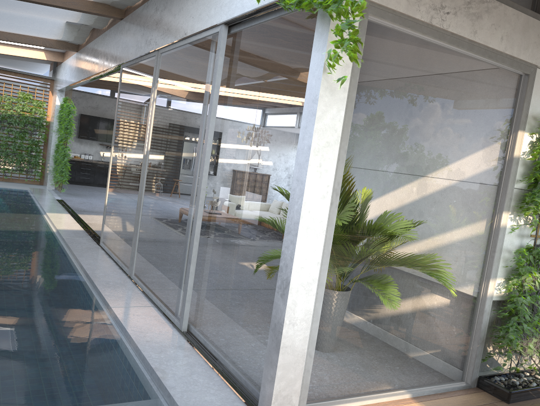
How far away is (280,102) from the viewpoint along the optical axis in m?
3.51

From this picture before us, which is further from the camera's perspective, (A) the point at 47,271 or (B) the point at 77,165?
(B) the point at 77,165

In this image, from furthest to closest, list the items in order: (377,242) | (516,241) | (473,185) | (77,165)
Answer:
(77,165), (516,241), (473,185), (377,242)

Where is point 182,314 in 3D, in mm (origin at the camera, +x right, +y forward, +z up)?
(-796, 4500, -1010)

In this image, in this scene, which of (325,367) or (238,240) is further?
(238,240)

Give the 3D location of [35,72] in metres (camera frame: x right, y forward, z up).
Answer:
(-6.67, 14.17, 3.69)

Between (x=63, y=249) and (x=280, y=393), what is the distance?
516 centimetres

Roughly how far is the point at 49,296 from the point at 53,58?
9.93m

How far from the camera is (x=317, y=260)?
3.11 metres

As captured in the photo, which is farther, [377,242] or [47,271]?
[47,271]

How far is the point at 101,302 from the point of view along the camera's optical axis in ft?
16.9

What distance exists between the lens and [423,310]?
3.75 metres

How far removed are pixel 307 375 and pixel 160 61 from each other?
4.04m

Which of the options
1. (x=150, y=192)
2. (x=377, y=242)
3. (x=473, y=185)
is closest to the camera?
(x=377, y=242)

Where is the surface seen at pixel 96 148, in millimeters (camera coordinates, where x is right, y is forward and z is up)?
(-5882, 16929, 1839)

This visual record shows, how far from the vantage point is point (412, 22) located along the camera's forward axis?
324cm

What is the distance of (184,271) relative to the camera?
4551mm

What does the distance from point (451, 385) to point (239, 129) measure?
2688mm

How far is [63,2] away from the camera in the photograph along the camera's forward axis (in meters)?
7.13

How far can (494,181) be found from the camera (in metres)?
3.94

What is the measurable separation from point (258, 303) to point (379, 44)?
1924 mm

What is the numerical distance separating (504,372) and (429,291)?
1.29 m

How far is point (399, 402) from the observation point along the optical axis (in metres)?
3.64
